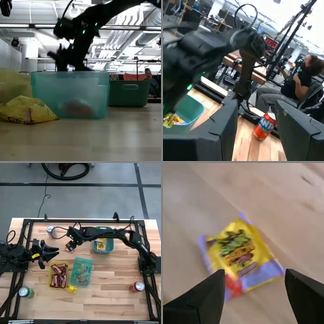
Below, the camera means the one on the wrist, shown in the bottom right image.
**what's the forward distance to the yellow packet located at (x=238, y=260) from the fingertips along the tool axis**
Roughly 0.06m.

